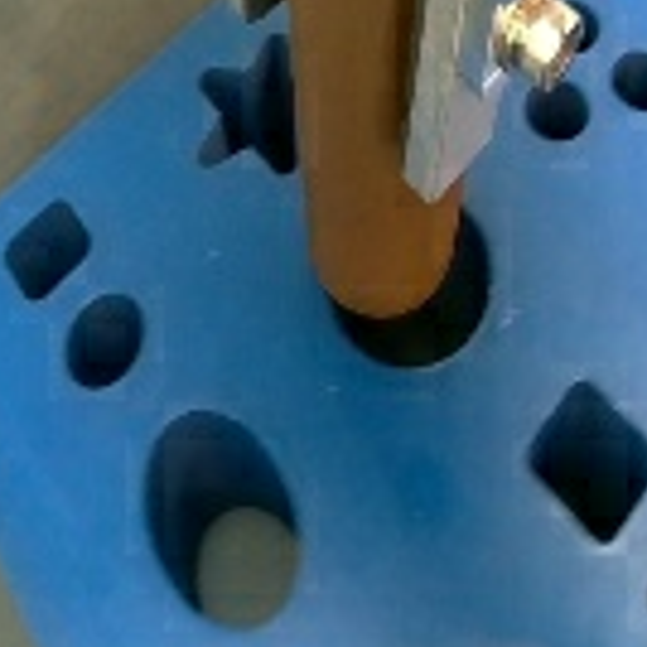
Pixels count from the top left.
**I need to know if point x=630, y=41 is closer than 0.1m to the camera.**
No.

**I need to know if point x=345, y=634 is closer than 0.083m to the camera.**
No.

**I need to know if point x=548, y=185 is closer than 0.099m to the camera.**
No.

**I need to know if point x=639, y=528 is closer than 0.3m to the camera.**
Yes.

